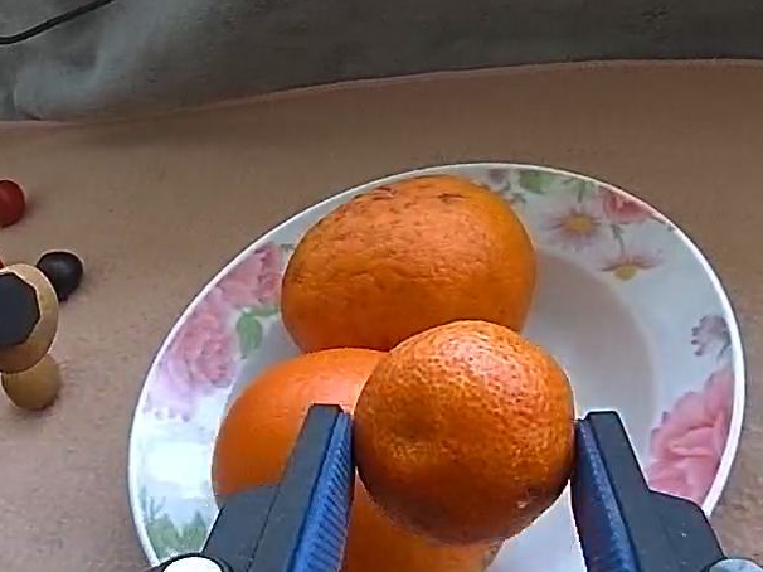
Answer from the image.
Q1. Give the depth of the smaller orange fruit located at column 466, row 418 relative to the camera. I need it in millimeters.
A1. It's about 110 mm away.

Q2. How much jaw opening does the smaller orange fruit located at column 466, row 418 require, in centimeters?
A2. Maybe 3.3 cm.

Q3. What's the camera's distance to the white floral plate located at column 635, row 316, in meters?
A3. The white floral plate located at column 635, row 316 sits about 0.225 m away.

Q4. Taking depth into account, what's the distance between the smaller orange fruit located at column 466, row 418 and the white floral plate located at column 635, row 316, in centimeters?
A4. Estimated: 12.7 cm.

